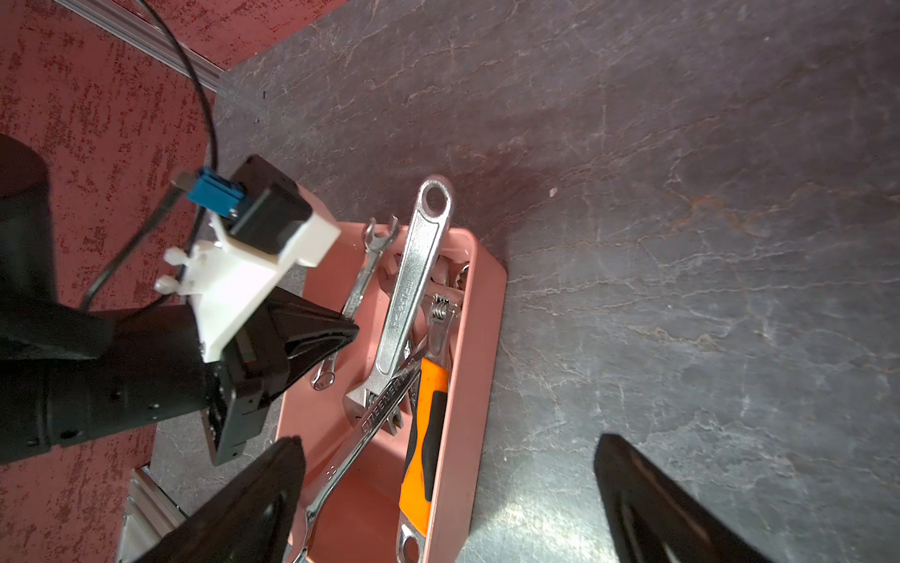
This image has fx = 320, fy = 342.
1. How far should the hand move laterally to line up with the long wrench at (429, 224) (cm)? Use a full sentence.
For the fingers to line up with the long wrench at (429, 224), the hand should shift 1.1 cm to the left.
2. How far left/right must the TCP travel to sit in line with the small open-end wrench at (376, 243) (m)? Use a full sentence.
With respect to the gripper tips, the lateral displacement of the small open-end wrench at (376, 243) is 0.051 m to the left.
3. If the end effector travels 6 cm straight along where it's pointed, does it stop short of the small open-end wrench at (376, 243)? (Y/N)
Y
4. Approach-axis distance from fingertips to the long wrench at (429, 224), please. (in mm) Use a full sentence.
Along the tool axis, the long wrench at (429, 224) sits beyond the tool tip by 134 mm.
